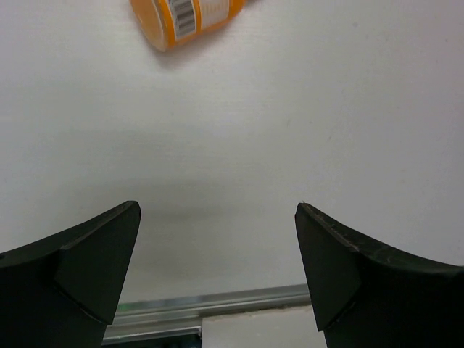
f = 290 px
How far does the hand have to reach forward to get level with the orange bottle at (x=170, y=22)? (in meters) 0.130 meters
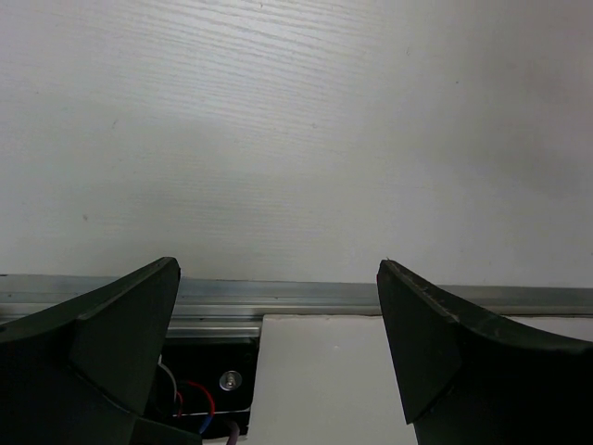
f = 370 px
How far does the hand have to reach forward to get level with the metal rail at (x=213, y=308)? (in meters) 0.061 meters
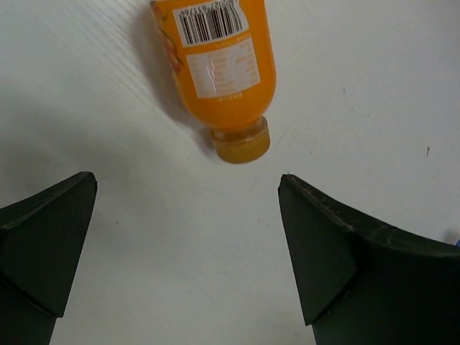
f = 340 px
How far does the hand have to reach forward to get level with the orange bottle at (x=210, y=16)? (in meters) 0.073 meters
